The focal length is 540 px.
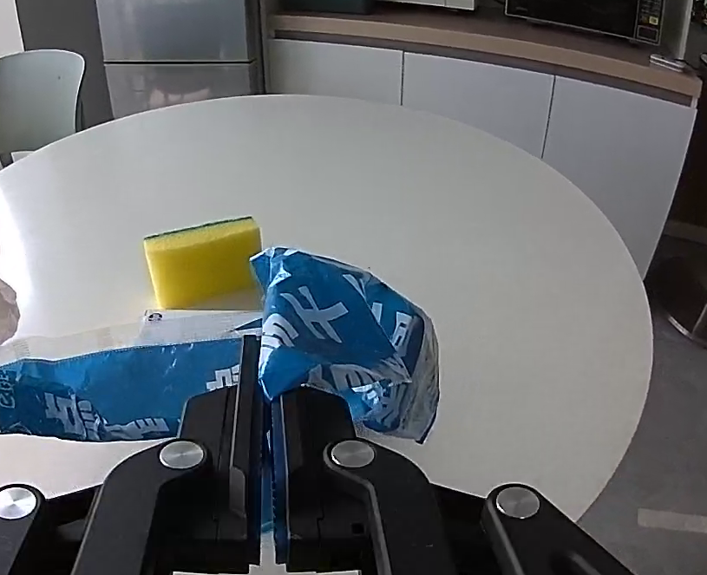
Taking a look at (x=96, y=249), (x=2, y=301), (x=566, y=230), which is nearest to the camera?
(x=2, y=301)

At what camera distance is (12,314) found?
242 mm

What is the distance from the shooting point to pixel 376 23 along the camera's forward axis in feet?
3.993

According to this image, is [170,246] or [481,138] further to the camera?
[481,138]

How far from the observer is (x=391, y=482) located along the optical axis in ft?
0.260

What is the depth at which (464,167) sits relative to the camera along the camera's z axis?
0.620 meters

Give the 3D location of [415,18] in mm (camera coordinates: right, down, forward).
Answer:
(182, -678, 1245)

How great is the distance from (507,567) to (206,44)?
1455 mm

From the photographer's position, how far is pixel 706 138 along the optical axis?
1550 millimetres

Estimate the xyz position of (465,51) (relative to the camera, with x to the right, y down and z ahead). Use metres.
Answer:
(0.291, -0.561, 1.196)

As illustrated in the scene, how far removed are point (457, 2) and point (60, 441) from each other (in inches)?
53.08

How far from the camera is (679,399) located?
1.228 metres

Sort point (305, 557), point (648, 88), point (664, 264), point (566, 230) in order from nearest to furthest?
point (305, 557) < point (566, 230) < point (648, 88) < point (664, 264)

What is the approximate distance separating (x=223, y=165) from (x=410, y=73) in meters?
0.823

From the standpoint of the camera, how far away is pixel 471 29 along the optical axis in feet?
3.874

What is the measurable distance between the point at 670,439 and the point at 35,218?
139.1 centimetres

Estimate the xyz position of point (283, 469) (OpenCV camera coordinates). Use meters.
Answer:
(-0.011, 0.031, 0.086)

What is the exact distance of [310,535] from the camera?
2.90 inches

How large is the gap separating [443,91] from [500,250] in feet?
2.958

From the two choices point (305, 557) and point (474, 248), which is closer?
point (305, 557)

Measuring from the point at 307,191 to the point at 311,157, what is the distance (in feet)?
0.280

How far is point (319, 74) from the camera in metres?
1.349
